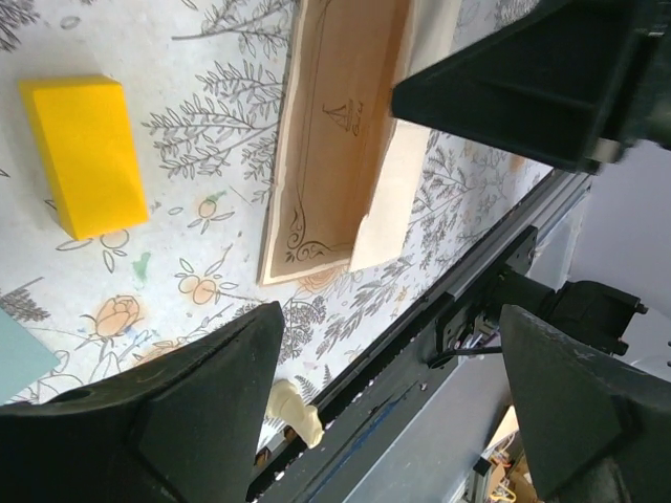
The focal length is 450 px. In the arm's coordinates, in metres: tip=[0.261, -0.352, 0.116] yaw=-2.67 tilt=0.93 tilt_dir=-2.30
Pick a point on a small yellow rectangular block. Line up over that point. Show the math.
Small yellow rectangular block: pixel (83, 152)
Where the gripper would land: (210, 218)
Gap right in the image ≈ -0.043 m
Gap up in the image ≈ 0.047 m
Image right, in the arm's axes = (cos(yaw), sin(yaw)) = (cos(-2.67), sin(-2.67)) = (-0.891, -0.454)
Image up, in the arm's axes = (-sin(yaw), cos(yaw)) = (0.454, -0.891)
Move = gap right · image right + gap up · image up = -0.043 · (-0.891, -0.454) + 0.047 · (0.454, -0.891) = (0.060, -0.022) m
Target = tip + move = (0.261, -0.352) + (0.060, -0.022) = (0.321, -0.374) m
Distance to move = √(0.060² + (-0.022)²) = 0.064 m
Lined up before the move (within 0.02 m)? 0.064 ≥ 0.02, so no
